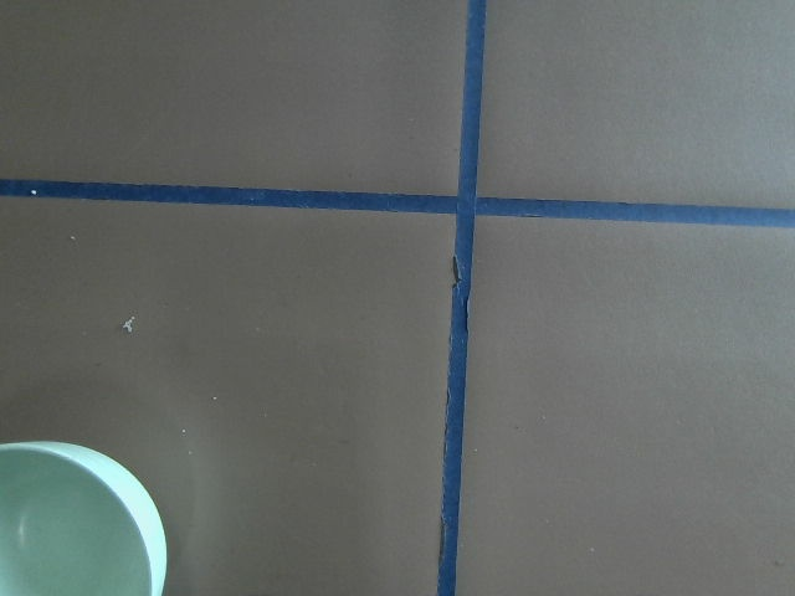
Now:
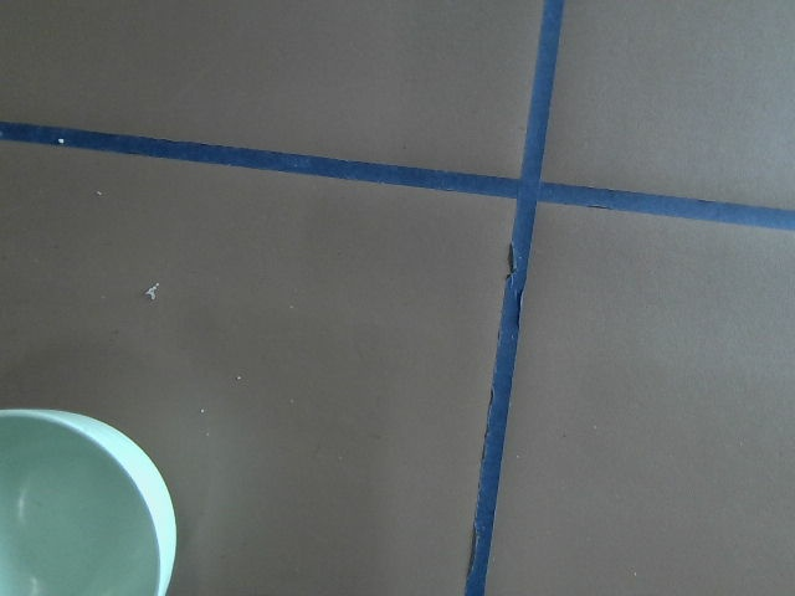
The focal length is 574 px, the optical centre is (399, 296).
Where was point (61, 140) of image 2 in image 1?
[34, 192]
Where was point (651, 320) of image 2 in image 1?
[587, 316]
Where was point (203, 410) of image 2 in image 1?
[183, 430]
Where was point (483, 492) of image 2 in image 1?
[447, 485]
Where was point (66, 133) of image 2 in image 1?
[38, 184]
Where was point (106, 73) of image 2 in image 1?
[70, 127]
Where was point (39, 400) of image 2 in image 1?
[31, 433]
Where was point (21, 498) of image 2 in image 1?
[21, 525]
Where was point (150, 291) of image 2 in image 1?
[127, 324]
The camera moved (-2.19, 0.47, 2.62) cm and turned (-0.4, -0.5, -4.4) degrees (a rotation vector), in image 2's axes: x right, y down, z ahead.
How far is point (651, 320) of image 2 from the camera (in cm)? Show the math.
Same point in image 1: (587, 316)
Lens distortion: small
Without the rotation = (587, 316) rotated by (0.4, 0.5, 4.4) degrees = (591, 327)
Parallax in x = 591 - 651 = -60 px
Pixels from centre = 591 - 399 = 192 px
Depth = (focal length * move right - pixels from centre * move ahead) / parallax = (574 * (-2.19) - 192 * 2.62) / (-60) = (-1257.06 - 503.04) / (-60) = -1760.1 / (-60) = 29.3 cm
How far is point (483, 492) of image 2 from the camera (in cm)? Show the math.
Same point in image 1: (447, 485)
Lens distortion: small
Without the rotation = (447, 485) rotated by (0.4, 0.5, 4.4) degrees = (437, 484)
Parallax in x = 437 - 483 = -46 px
Pixels from centre = 437 - 399 = 38 px
Depth = (focal length * move right - pixels from centre * move ahead) / parallax = (574 * (-2.19) - 38 * 2.62) / (-46) = (-1257.06 - 99.56) / (-46) = -1356.62 / (-46) = 29.5 cm
